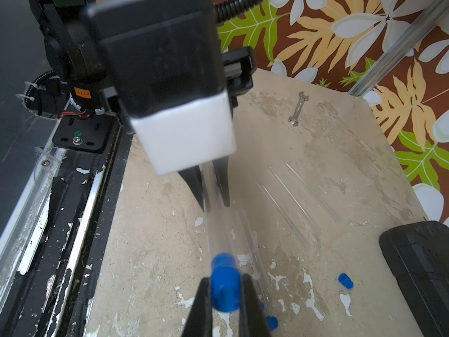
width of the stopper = 1.3 centimeters.
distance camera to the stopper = 8.4 centimeters.
